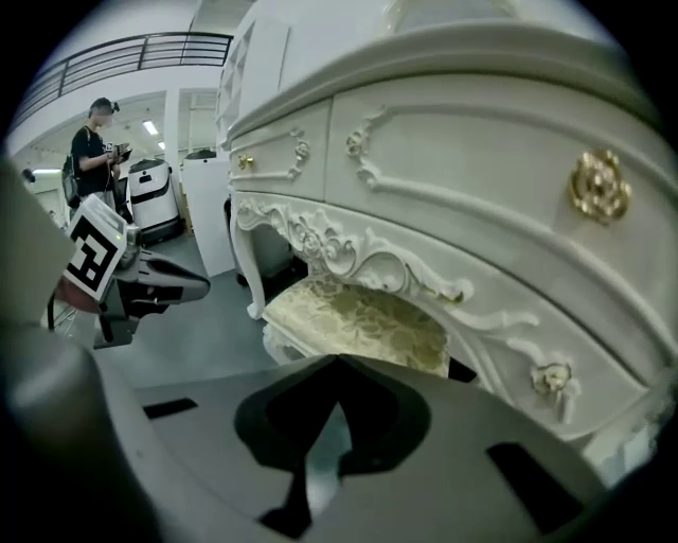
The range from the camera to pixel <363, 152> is 11.4 cm.
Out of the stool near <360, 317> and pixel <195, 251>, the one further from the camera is pixel <195, 251>.
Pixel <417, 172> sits 9.3 cm from the camera.
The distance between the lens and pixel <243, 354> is 58.1 cm.
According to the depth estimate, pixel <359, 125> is 10.6 cm from the camera.
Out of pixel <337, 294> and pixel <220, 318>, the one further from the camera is pixel <220, 318>.
